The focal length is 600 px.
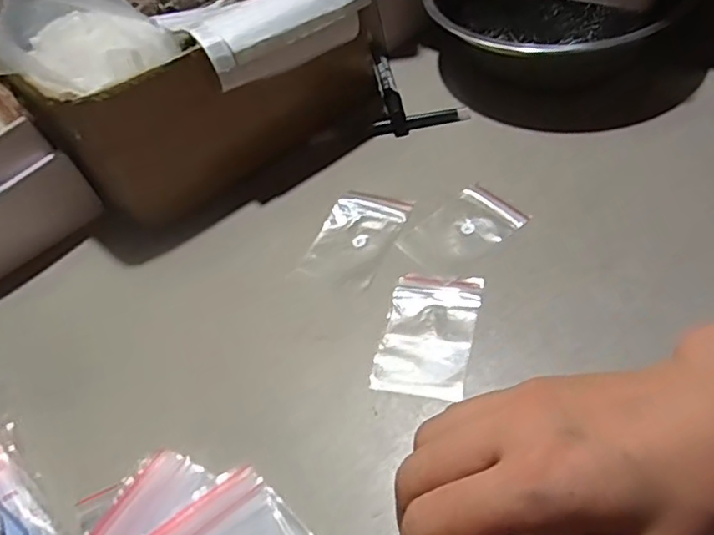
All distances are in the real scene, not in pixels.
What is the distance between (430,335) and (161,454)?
0.168 m

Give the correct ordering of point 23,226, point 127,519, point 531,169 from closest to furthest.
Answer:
1. point 127,519
2. point 531,169
3. point 23,226

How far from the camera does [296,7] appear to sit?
0.468m

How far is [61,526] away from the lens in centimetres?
36.5

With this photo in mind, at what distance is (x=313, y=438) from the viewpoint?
367 mm

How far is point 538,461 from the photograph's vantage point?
191mm

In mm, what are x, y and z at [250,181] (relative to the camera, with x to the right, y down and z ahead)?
(-84, -73, 518)

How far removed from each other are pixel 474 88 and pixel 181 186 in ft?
0.989

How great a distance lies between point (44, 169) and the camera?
0.496m

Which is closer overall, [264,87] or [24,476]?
[24,476]

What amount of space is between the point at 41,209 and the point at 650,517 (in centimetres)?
47.9

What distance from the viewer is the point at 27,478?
38.6cm

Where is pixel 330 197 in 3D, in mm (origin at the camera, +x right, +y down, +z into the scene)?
(-18, -57, 487)

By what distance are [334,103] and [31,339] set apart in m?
0.289

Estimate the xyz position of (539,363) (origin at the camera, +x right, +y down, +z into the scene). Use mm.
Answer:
(113, 59, 357)

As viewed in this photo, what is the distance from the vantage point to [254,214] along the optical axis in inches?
19.78

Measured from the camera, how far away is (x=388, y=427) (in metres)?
0.358

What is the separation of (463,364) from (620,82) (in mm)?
322

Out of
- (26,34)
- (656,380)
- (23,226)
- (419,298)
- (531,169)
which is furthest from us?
(26,34)

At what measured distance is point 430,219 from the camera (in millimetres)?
453

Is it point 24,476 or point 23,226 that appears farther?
point 23,226

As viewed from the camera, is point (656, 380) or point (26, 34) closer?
point (656, 380)

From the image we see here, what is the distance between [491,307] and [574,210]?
10.4 centimetres
